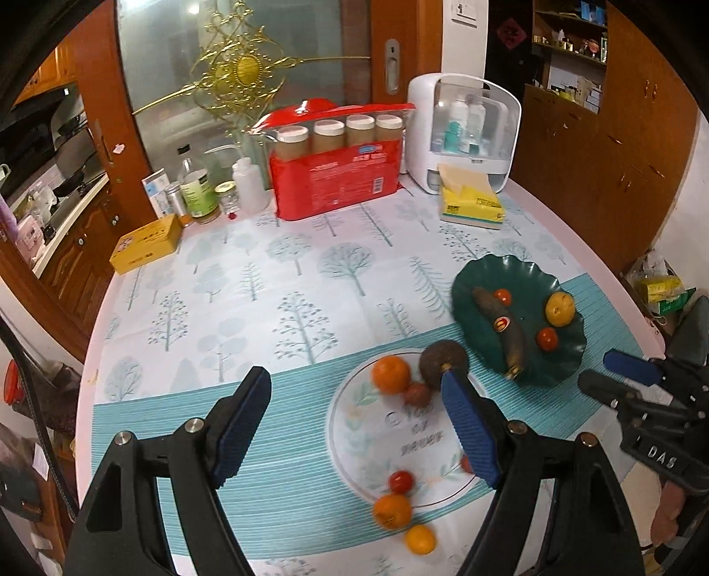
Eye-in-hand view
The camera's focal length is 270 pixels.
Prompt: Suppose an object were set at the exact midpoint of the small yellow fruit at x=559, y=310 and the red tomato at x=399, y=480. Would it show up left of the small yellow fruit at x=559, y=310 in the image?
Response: yes

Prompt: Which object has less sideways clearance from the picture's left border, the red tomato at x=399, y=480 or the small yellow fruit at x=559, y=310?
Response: the red tomato

